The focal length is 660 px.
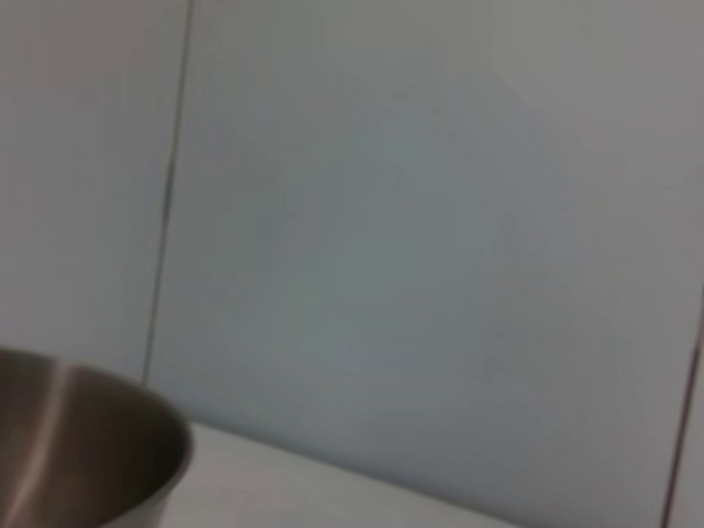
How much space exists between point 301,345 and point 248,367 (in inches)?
2.13

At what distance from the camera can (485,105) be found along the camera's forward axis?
0.483m

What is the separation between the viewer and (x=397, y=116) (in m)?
0.505

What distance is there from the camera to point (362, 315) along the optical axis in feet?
1.717

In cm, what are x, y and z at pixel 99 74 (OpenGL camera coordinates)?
(-22.8, 16.8, -59.1)

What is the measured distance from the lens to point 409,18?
0.497 m

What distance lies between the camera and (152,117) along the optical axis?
0.576 metres

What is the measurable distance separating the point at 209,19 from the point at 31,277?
11.52 inches

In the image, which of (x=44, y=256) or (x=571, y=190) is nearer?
(x=571, y=190)

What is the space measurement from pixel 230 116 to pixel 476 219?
22.1 cm

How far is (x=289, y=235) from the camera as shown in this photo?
1.773 ft

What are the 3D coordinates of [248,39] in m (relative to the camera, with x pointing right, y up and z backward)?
(-0.090, 0.183, -0.542)

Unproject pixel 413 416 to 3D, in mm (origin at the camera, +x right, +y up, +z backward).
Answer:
(41, -116, -514)

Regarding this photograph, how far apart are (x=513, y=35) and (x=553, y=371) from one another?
9.41 inches

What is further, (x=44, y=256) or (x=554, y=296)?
(x=44, y=256)

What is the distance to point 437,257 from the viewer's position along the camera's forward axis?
0.501 metres

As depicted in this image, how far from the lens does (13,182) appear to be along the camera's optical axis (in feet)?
2.068

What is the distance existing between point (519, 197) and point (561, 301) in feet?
0.262

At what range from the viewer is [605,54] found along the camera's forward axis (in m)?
0.453

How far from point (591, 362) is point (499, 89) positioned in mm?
203
